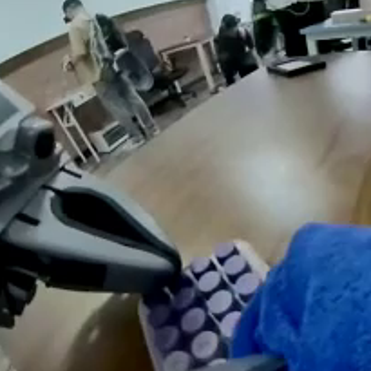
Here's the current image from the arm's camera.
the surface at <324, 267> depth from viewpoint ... 3 in
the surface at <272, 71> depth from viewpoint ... 30 in
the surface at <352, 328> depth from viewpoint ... 3 in
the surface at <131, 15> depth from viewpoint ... 157 in
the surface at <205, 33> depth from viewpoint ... 191 in
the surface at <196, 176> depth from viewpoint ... 15 in
